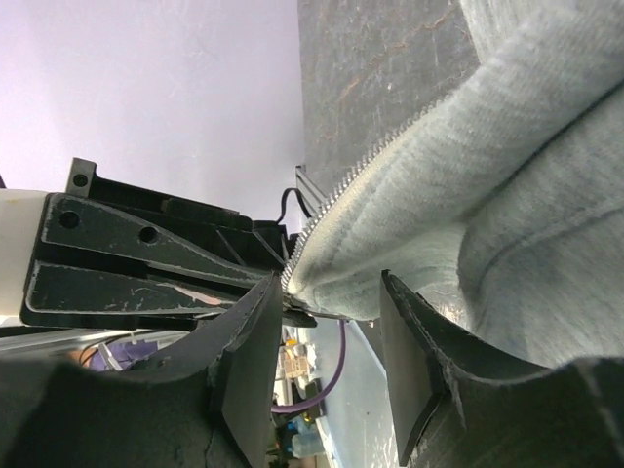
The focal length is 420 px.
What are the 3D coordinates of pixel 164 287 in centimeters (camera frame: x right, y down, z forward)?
(-6.5, 2.3, 18.9)

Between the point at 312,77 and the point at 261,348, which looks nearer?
the point at 261,348

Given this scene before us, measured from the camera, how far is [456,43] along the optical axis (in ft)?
0.812

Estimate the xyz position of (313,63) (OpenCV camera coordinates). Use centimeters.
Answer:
(0.3, -24.1, 59.6)

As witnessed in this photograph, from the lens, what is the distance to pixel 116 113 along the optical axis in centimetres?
71.0

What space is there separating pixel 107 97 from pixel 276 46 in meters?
0.289

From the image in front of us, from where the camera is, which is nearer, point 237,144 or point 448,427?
point 448,427

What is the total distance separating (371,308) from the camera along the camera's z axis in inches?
7.31

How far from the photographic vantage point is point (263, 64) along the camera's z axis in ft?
2.390

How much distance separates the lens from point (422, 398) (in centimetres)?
7.3

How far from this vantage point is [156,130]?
2.400 feet

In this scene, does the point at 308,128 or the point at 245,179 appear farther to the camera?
the point at 245,179

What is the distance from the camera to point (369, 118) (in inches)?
16.08

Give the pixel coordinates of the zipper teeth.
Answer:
(343, 185)

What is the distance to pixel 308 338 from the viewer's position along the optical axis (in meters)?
0.922

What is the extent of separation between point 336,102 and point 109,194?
1.137ft

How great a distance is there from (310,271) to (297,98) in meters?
0.658

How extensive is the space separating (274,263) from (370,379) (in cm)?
34.3
